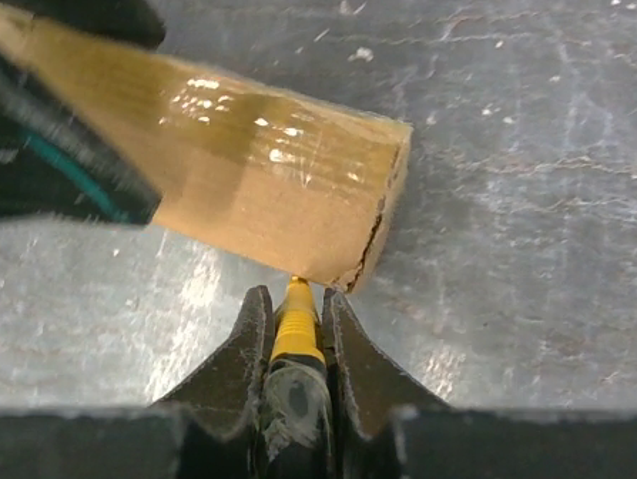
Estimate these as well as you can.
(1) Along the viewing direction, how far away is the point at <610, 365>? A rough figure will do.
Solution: 245 millimeters or so.
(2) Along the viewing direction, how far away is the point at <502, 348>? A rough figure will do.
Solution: 251 millimeters or so.
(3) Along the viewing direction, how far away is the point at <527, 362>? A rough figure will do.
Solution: 250 millimeters or so.
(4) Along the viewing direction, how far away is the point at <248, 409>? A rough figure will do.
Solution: 77 millimeters or so.
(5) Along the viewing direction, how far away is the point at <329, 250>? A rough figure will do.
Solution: 170 millimeters or so.
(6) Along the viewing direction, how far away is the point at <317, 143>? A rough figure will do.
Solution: 169 millimeters or so.
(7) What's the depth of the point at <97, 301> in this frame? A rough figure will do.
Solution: Estimated at 275 millimeters.
